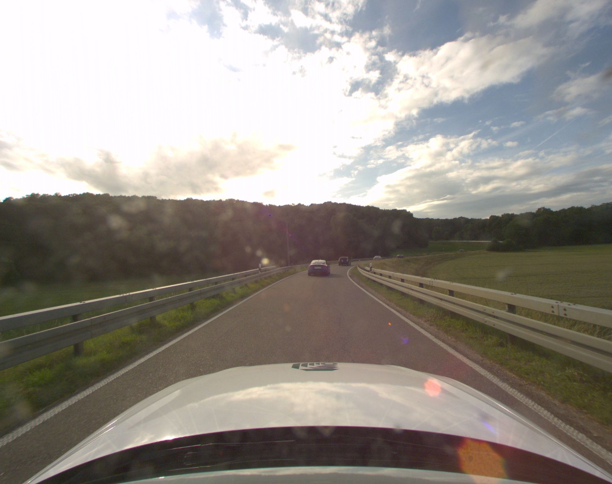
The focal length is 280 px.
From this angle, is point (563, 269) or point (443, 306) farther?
point (563, 269)

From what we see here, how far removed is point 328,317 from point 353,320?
0.80 metres

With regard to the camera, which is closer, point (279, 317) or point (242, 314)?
point (279, 317)

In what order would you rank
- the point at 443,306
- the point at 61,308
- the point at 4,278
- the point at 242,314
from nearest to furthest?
1. the point at 443,306
2. the point at 242,314
3. the point at 61,308
4. the point at 4,278

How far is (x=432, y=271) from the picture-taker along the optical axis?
70940 mm

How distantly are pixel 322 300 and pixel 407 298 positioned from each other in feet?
10.1

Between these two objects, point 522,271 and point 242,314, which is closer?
point 242,314

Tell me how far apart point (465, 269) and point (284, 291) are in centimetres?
6927

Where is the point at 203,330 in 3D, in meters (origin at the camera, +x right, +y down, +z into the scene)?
(-2.43, 2.08, 6.58)

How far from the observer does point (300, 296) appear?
11974 millimetres

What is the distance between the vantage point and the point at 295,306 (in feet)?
31.4

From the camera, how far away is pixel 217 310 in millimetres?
8690

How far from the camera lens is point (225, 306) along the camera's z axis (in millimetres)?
9356

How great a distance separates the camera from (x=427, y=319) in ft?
22.4

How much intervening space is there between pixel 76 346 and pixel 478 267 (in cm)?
8371

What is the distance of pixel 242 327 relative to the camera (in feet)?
22.1

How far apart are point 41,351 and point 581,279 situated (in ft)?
209

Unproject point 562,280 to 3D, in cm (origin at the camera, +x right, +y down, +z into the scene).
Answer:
(4248, 624, 4528)

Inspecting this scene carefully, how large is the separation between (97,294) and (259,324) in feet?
207

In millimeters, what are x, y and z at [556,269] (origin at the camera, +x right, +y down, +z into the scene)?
(52780, 5754, 57645)

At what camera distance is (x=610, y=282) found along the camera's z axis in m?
39.9

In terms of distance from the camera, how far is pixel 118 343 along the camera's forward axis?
18.0 ft

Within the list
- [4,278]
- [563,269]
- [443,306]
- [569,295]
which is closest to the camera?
[443,306]
